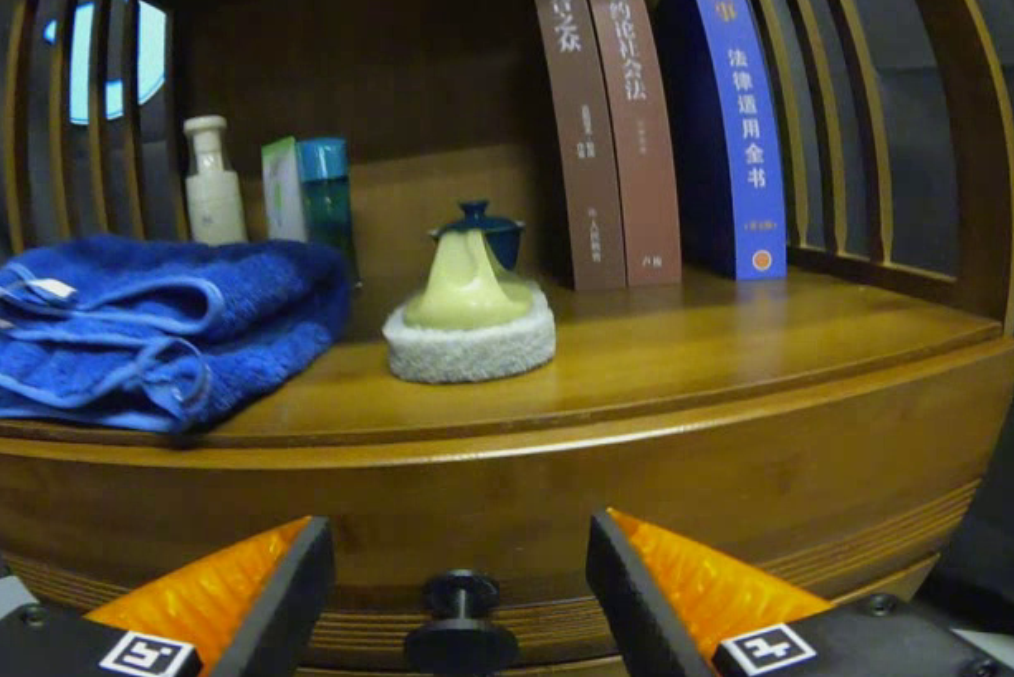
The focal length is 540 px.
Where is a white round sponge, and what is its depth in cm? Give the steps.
Location: (435, 353)
Endpoints: (389, 348), (555, 329)
Span in pixels = √((555 - 389)² + (348 - 329)²) = 167 px
True span ≈ 6.6 cm
Distance = focal length × true span / span in pixels = 540 × 6.6 / 167 = 21.3 cm
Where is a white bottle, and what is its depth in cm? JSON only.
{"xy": [215, 184], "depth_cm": 38.1}
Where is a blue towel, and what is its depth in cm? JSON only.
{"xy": [141, 333], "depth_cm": 18.3}
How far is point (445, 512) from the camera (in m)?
0.16
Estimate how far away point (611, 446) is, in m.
0.15
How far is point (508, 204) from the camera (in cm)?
49.0
